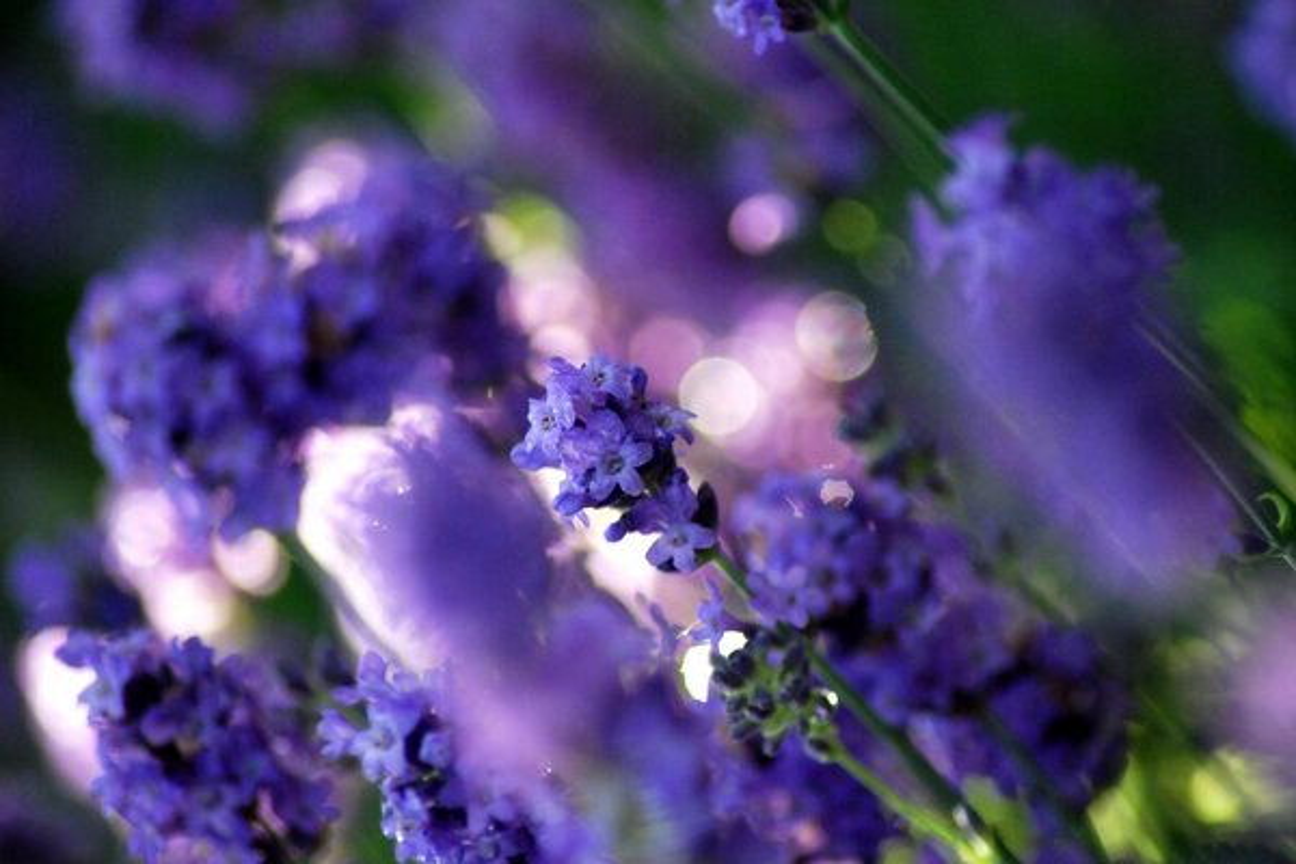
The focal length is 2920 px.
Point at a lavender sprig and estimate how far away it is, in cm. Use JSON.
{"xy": [618, 459], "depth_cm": 30.7}
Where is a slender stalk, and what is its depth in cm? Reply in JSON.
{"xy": [899, 804], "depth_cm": 32.0}
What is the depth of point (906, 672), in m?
0.34
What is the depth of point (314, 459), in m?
0.41
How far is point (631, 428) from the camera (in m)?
0.31
